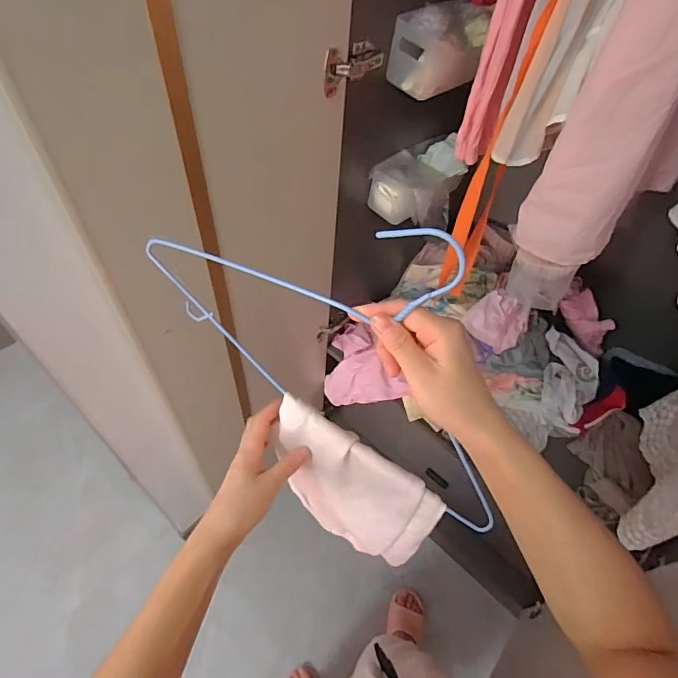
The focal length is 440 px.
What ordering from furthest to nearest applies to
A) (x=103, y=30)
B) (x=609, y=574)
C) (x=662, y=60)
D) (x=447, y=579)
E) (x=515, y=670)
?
1. (x=515, y=670)
2. (x=447, y=579)
3. (x=662, y=60)
4. (x=103, y=30)
5. (x=609, y=574)

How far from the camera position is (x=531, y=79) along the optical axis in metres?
0.553

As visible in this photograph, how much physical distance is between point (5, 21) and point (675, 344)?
1.425 m

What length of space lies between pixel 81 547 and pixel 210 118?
1.416 metres

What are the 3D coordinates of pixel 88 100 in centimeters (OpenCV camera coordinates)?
(-25.2, -24.0, 43.8)

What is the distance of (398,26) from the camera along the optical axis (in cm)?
64.5

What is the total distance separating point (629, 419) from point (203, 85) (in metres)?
1.078

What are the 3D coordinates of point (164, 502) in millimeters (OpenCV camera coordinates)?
(-437, 410, 1091)

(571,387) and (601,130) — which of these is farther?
(571,387)

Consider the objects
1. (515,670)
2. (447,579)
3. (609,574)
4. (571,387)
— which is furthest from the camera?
(515,670)

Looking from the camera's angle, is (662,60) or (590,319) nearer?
(662,60)

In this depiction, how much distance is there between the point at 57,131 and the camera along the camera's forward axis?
0.435 metres

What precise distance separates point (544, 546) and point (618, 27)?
0.554 m

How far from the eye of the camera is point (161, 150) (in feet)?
1.695

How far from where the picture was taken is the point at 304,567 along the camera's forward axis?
133.1cm

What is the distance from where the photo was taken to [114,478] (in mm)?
1470

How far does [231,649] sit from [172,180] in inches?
49.18

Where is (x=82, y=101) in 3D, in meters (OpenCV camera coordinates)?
(-0.257, -0.238, 0.436)

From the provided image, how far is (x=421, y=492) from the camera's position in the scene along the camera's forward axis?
442mm

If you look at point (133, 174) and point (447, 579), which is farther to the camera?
point (447, 579)

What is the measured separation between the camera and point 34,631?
125.9 cm

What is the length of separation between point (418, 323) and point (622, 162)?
0.432 m

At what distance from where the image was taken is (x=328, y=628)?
1.259 metres
